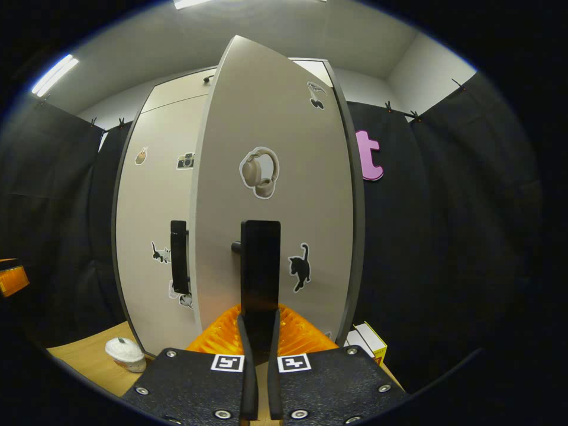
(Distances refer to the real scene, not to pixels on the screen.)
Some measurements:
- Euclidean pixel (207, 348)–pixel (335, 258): 22.0 cm
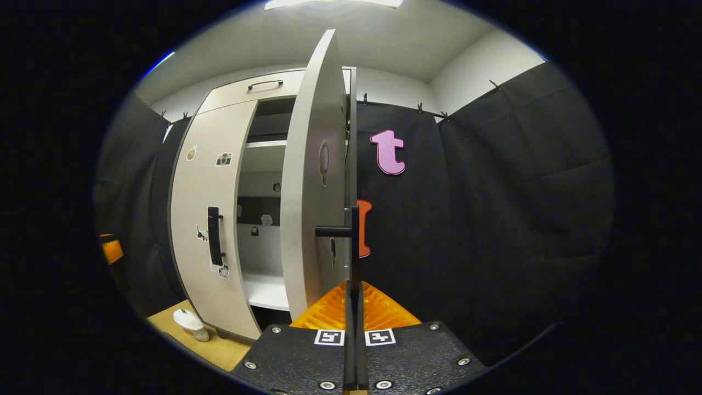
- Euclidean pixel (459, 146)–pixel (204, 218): 127.4 cm
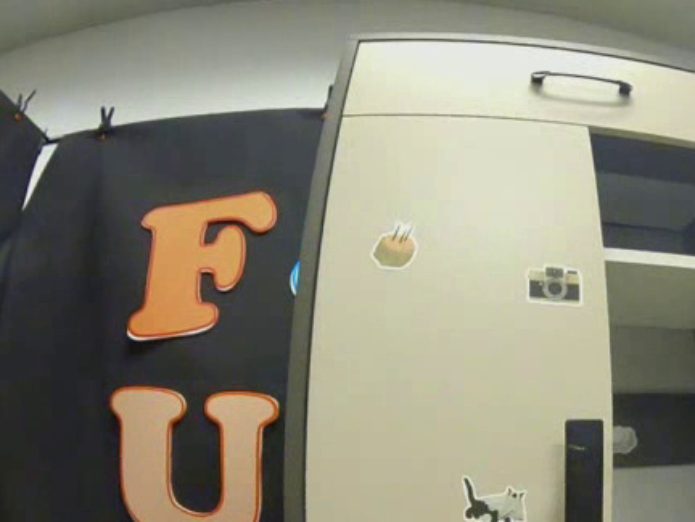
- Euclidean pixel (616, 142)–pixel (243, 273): 68.8 cm
